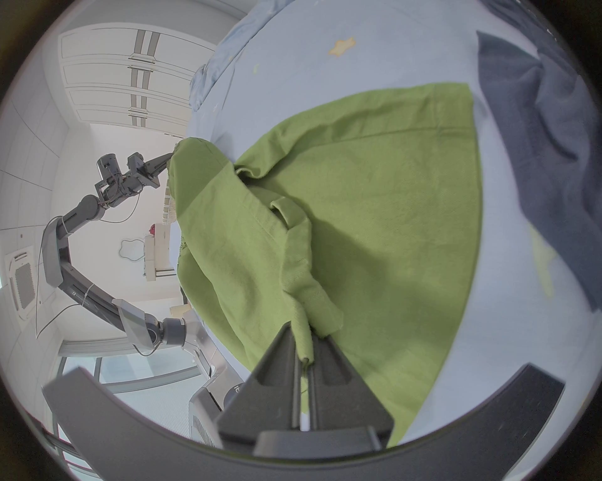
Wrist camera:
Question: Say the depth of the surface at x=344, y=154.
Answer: around 9.8 cm

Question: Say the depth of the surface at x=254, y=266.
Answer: around 12.9 cm

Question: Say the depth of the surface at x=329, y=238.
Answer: around 10.8 cm

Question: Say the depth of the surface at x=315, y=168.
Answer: around 11.4 cm

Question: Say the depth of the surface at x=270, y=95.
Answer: around 16.9 cm

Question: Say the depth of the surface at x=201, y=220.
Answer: around 17.4 cm

